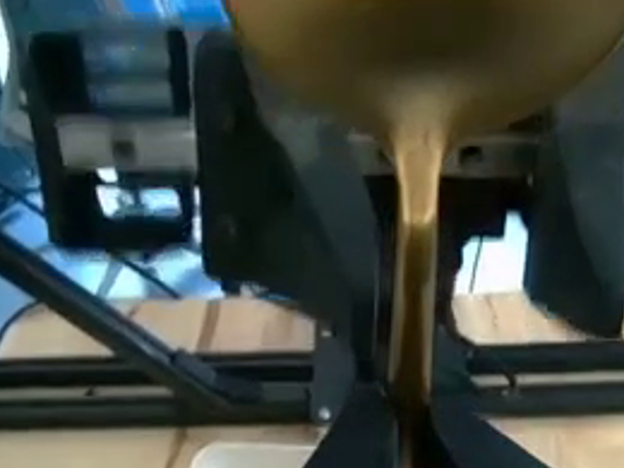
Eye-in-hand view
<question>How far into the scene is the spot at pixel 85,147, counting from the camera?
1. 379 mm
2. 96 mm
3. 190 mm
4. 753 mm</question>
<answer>3</answer>
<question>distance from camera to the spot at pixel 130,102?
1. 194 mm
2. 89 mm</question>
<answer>1</answer>
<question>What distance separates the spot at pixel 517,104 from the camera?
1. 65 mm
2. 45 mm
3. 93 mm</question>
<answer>3</answer>
